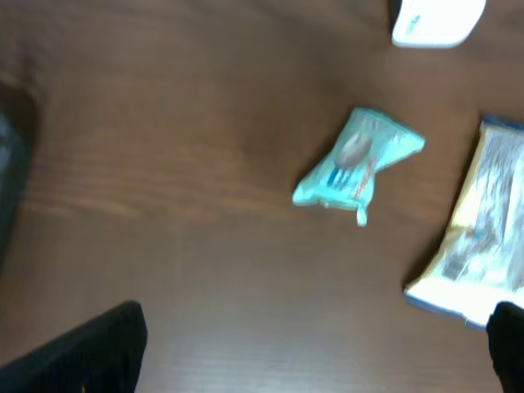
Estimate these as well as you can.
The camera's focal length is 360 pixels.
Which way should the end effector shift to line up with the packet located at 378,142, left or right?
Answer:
Confirmed: right.
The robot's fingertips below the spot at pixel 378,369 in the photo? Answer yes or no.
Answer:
No.
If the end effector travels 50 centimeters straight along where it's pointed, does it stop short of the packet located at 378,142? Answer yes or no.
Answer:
No.
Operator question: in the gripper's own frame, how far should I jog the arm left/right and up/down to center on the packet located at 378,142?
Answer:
It's 6.1 centimeters right and 3.0 centimeters down.
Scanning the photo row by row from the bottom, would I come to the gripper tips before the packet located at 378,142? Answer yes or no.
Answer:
Yes.
